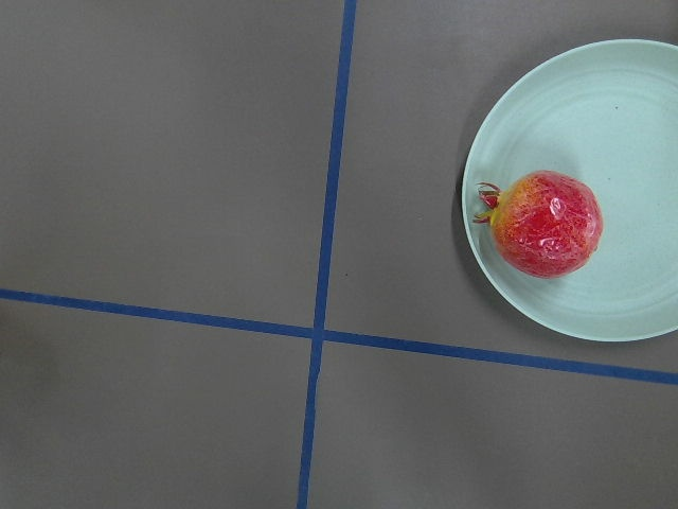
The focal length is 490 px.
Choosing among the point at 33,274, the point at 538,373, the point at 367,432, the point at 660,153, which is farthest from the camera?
the point at 33,274

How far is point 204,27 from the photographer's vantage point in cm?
43.1

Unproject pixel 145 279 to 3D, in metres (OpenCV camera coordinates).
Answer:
(-0.184, 0.025, 0.465)

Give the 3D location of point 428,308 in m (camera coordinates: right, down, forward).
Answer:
(0.079, 0.049, 0.431)

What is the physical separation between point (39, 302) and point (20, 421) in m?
0.130

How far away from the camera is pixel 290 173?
0.435 meters

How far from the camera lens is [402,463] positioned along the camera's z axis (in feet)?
1.477

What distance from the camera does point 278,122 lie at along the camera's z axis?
1.415ft

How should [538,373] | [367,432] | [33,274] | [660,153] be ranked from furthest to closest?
[33,274], [367,432], [538,373], [660,153]

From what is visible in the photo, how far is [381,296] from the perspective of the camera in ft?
1.429

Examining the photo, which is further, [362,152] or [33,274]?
[33,274]

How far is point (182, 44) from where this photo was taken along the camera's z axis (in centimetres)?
43.6

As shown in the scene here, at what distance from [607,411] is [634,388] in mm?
30

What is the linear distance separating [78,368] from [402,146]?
0.380 meters

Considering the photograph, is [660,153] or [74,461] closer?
[660,153]

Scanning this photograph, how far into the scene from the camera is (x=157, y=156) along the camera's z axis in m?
0.450

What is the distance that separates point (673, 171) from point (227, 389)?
42.7 centimetres

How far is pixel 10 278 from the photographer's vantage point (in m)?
0.485

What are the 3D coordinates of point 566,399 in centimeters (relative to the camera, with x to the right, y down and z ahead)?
(19.7, 12.7, 42.3)

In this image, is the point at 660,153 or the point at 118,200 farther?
the point at 118,200

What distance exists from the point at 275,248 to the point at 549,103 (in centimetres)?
25.9

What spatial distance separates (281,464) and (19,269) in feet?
1.053

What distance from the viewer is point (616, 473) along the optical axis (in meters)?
0.424
